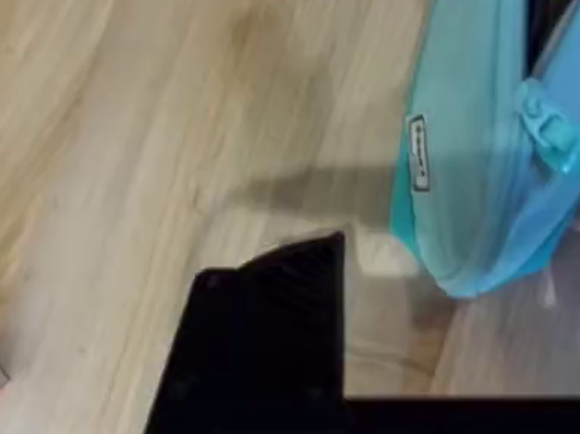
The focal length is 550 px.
Relative to the camera, the bag at (480, 156) sits at a depth of nineteen centimetres.
The estimated depth of the spot at pixel (538, 166) from the camera is eighteen centimetres.
The vector from the bag at (480, 156) to the spot at pixel (336, 187) has a length of ten centimetres.
As for the spot at pixel (463, 90) and the spot at pixel (216, 241), the farther away is the spot at pixel (216, 241).
The spot at pixel (182, 48) appears at a camera distance of thirty centimetres.
